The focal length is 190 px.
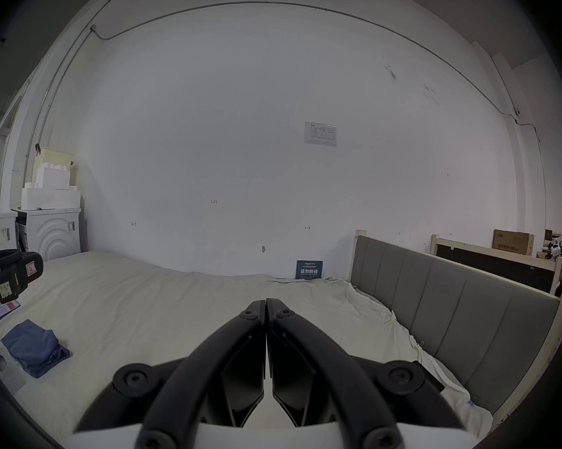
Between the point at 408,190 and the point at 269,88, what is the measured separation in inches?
51.01

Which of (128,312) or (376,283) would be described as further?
(376,283)

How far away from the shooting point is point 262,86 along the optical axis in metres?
1.089

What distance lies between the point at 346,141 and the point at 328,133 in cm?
14.4

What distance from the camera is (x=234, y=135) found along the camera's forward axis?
1.110 metres

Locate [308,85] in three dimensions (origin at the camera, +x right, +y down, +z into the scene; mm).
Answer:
(216, -1012, 1114)

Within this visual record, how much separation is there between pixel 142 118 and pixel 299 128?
1216 millimetres

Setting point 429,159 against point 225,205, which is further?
point 429,159

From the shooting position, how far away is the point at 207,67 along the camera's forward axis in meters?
1.032

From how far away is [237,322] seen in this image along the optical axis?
78 millimetres

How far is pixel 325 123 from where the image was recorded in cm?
115.2

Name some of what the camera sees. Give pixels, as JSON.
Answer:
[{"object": "grey padded headboard", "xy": [449, 302]}, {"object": "blue shirt", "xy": [36, 346]}]

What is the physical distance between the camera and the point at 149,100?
101.4 centimetres

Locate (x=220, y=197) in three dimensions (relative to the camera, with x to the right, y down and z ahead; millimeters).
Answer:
(-384, -170, 1138)

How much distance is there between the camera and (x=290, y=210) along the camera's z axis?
1181mm

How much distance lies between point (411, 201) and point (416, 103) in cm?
94.9

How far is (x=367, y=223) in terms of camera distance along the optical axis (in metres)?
1.232

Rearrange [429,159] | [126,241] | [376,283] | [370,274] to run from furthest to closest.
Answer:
[429,159] → [126,241] → [370,274] → [376,283]
